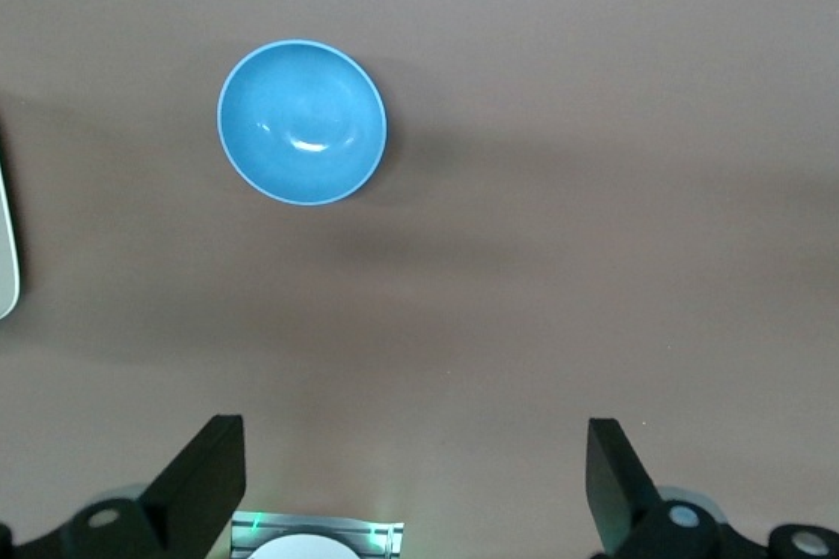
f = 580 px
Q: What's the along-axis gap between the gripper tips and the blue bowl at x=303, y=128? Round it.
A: Close to 35 centimetres.
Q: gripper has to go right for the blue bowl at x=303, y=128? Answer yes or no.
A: No.
